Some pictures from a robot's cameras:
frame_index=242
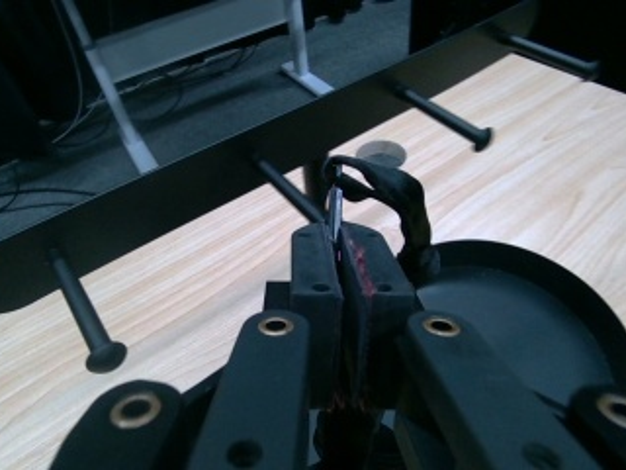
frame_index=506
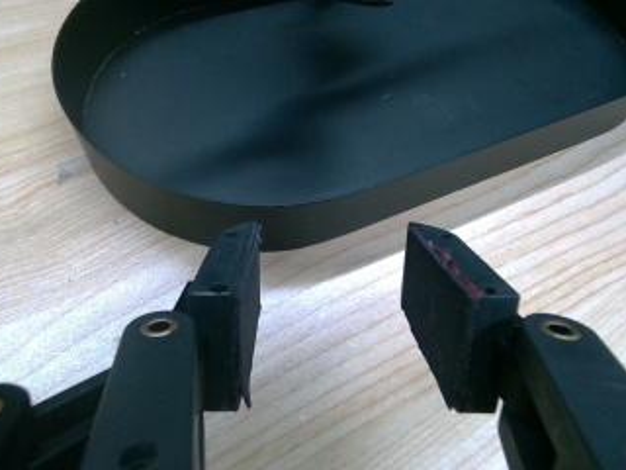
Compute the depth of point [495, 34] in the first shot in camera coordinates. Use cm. Estimated at 18.5 cm.
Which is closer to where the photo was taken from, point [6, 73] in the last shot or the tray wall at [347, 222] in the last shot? Pretty sure it's the tray wall at [347, 222] in the last shot.
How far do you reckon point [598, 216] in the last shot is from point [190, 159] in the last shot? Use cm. Roughly 17.0 cm.
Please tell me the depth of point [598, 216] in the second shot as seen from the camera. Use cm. 18.2 cm, roughly.
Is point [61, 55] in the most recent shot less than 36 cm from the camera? Yes.
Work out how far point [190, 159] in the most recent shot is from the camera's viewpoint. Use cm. Its depth is about 16.7 cm.
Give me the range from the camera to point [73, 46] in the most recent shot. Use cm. Somewhere near 16.4 cm.
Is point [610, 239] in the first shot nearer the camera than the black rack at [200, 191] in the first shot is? No.
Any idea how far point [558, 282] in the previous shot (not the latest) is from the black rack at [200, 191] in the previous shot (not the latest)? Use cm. About 26.0 cm.
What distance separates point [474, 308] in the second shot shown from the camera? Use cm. That's 7.2 cm.
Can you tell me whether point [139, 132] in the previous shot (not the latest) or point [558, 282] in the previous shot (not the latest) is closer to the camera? That's point [558, 282] in the previous shot (not the latest).
